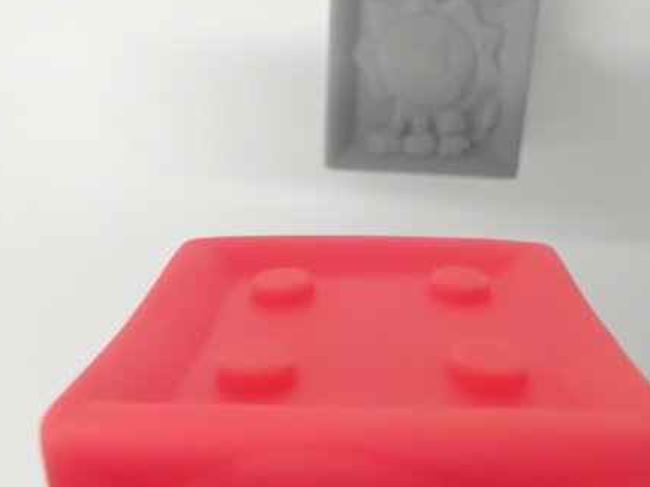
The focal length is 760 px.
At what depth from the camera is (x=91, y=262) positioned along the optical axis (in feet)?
0.927

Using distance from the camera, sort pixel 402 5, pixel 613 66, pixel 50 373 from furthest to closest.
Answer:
pixel 50 373 > pixel 613 66 > pixel 402 5

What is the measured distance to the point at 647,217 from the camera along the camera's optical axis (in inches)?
10.32

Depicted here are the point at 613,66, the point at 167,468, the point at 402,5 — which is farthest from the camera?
the point at 613,66

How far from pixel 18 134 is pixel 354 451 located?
237 mm

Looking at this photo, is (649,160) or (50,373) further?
(50,373)

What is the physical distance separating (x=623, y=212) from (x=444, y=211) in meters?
0.063

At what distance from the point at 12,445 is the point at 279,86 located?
176 mm

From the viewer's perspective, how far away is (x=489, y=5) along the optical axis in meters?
0.198

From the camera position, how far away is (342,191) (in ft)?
0.878

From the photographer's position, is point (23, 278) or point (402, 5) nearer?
point (402, 5)

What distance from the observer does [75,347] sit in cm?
29.3

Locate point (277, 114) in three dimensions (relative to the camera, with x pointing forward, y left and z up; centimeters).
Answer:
(26.2, 1.6, 4.4)

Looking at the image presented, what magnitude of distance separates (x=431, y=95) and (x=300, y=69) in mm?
65

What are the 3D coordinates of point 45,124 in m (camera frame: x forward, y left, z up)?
(0.269, 0.095, 0.041)

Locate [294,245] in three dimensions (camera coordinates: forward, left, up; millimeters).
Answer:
(100, 4, 0)

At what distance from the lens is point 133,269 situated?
282 mm

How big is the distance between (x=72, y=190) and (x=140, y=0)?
0.070m

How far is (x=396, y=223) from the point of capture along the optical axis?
0.269m

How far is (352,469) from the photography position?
0.219 feet

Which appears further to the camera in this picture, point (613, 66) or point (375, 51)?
point (613, 66)

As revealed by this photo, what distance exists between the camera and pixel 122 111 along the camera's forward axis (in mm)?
266

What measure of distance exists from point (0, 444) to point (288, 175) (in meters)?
0.158
